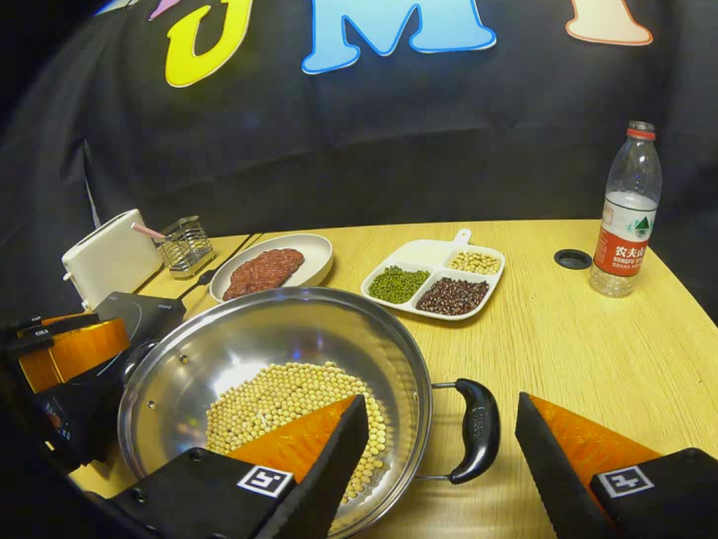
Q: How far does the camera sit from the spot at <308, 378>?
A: 289 millimetres
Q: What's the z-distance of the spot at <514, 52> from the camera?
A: 369 millimetres
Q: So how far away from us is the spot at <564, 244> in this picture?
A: 426 millimetres
